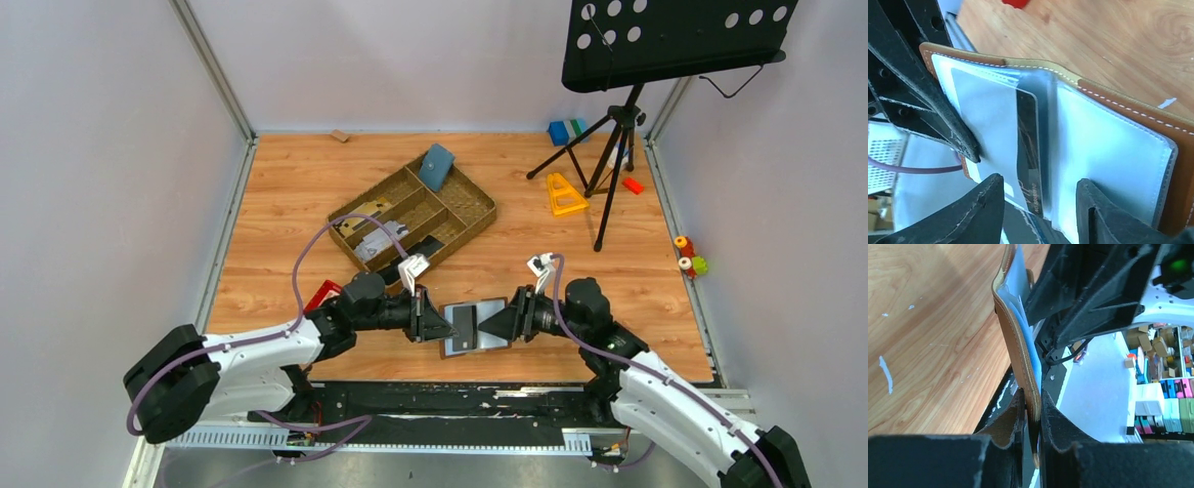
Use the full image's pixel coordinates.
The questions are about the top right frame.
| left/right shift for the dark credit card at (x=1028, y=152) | 0.006 m left. |
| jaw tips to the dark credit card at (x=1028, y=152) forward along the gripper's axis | 0.014 m. |
